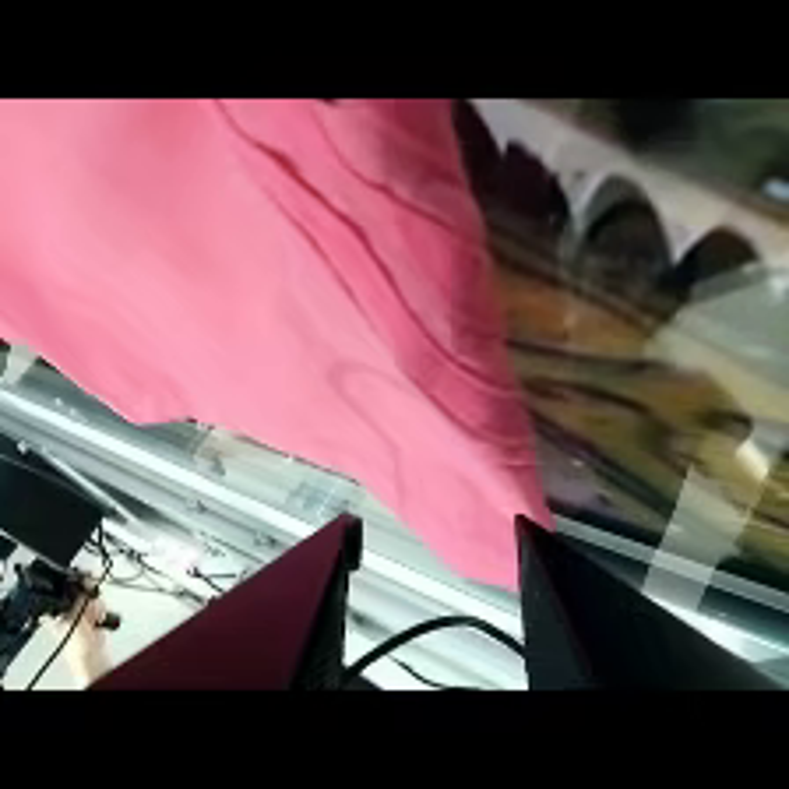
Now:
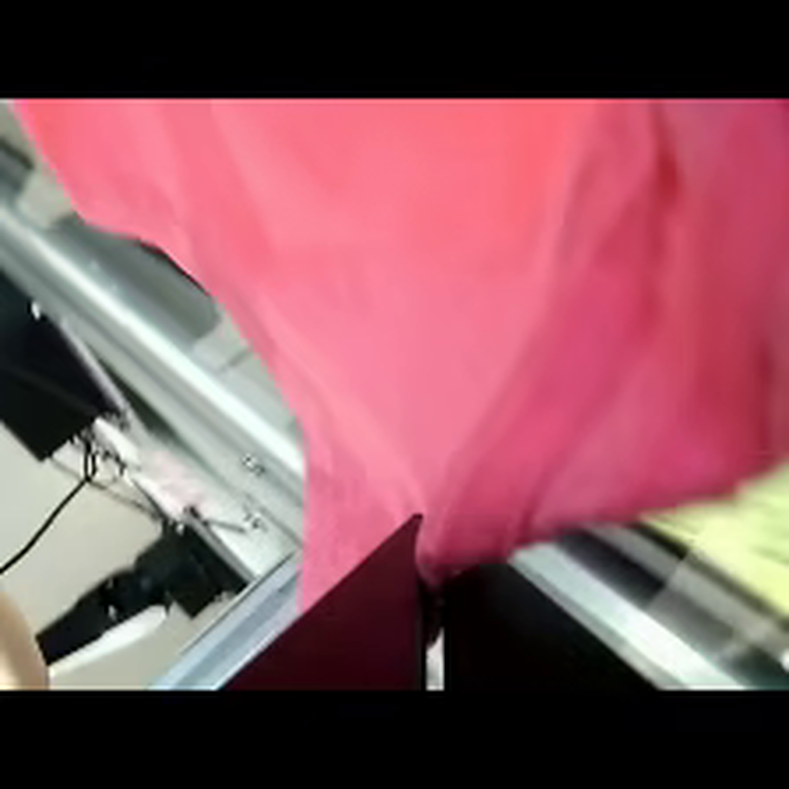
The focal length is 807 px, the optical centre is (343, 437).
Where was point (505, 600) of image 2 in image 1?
on the gripper
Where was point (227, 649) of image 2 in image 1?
hidden
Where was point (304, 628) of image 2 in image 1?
on the gripper
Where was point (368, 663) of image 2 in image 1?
on the gripper
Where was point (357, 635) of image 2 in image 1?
on the gripper
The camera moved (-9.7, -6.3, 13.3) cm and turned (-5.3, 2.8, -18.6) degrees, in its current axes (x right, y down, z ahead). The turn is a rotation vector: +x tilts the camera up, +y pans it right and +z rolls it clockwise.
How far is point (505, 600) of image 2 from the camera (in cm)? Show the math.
Match in image 1: it moves with the camera, so can't triangulate
Depth ≈ 12.3 cm
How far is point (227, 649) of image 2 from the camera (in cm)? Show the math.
Match in image 1: hidden, so can't triangulate
Depth ≈ 49.2 cm
